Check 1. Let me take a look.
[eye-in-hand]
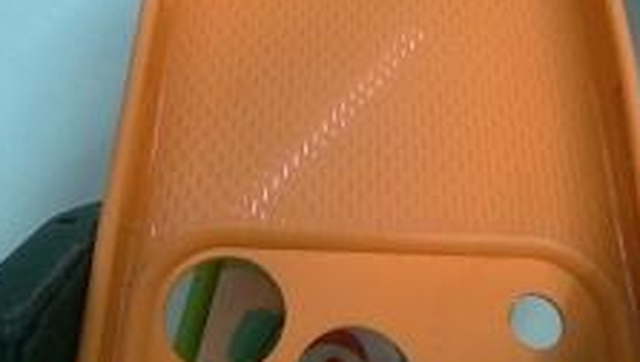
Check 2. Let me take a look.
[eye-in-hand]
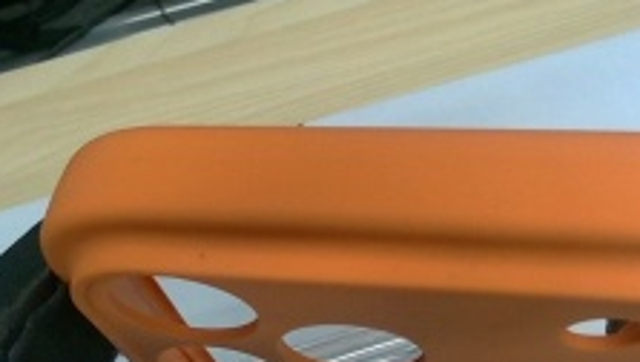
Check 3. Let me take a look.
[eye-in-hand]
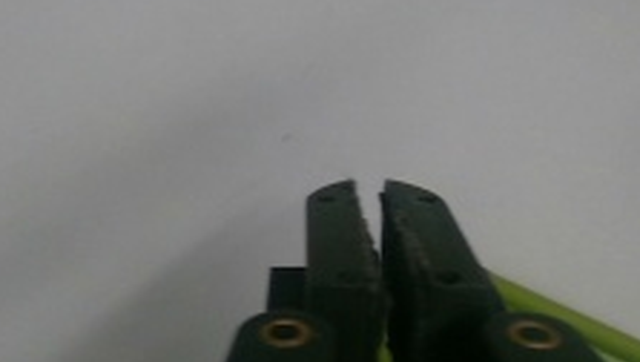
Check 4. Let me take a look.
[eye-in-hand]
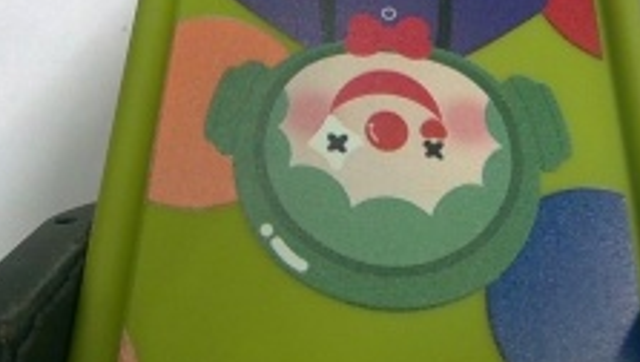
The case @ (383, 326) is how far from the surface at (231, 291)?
approx. 0.017 metres
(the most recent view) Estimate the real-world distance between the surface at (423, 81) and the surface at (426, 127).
approx. 0.007 metres
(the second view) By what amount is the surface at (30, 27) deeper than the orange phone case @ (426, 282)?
approx. 1.137 metres
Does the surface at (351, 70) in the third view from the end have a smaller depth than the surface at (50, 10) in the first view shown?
no
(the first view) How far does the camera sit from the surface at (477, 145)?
approx. 0.089 metres
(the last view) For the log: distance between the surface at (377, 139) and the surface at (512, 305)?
approx. 0.025 metres
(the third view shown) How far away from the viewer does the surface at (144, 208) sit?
approx. 0.154 metres
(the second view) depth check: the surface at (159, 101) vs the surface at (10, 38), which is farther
the surface at (10, 38)
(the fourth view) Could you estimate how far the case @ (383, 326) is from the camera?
approx. 0.068 metres
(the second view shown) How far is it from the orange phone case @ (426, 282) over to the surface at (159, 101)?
approx. 0.291 metres
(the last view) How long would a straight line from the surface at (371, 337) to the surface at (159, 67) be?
approx. 0.043 metres
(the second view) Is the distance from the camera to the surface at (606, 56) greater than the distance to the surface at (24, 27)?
no
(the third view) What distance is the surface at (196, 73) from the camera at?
approx. 0.175 metres
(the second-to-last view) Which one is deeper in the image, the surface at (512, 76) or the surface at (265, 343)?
the surface at (512, 76)
